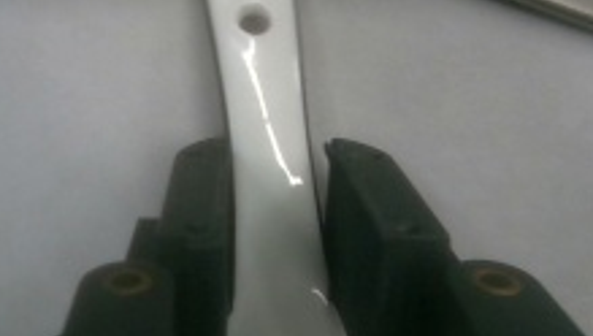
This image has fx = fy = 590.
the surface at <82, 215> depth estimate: 108 mm
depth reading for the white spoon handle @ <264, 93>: 94 mm
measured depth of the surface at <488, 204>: 121 mm
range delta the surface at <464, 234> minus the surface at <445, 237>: 46 mm
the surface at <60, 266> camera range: 107 mm
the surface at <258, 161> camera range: 92 mm
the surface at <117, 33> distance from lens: 112 mm
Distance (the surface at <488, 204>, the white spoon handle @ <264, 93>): 53 mm
